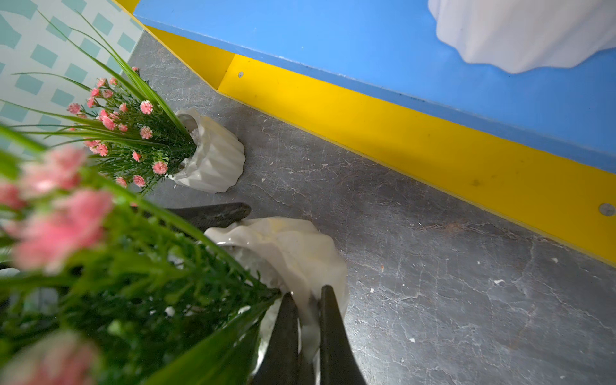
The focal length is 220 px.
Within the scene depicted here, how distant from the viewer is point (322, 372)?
0.210ft

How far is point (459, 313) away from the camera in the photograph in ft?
0.669

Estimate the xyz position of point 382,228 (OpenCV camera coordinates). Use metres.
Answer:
(0.089, 0.043, 0.241)

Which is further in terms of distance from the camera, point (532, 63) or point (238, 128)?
point (238, 128)

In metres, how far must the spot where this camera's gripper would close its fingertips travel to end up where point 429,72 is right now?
0.130

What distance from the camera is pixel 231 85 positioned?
1.127 ft

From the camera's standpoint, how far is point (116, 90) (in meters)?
0.199

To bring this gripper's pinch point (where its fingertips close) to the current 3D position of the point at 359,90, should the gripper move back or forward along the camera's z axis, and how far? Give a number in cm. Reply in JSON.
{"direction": "forward", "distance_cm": 4.1}

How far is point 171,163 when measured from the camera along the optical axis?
9.27 inches

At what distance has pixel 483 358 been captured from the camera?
0.193 m

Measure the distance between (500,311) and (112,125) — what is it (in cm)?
36.8

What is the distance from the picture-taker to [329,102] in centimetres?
28.2

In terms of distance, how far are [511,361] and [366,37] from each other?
273 mm

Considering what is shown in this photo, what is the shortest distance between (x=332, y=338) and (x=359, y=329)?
0.192m

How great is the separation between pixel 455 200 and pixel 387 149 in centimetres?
8.5

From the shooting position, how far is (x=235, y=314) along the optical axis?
0.283 feet

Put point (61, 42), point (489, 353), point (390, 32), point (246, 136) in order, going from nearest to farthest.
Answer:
1. point (390, 32)
2. point (489, 353)
3. point (246, 136)
4. point (61, 42)

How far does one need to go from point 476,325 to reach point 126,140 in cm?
34.9

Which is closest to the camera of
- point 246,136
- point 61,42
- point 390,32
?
point 390,32

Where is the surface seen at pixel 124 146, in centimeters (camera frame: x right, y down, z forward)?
(-15.6, -3.2, 18.8)

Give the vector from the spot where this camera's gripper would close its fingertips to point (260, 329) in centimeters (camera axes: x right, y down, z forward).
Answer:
(-2.0, 0.9, 0.2)

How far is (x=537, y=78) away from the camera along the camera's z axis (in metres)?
0.101

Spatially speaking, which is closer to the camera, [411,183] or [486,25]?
[486,25]

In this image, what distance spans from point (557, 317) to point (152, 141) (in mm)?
387

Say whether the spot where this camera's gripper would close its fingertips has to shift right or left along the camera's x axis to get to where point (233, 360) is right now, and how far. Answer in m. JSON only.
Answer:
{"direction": "left", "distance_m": 0.024}

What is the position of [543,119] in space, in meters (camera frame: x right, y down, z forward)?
(0.108, -0.028, 0.097)

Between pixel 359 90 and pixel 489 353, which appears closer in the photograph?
pixel 359 90
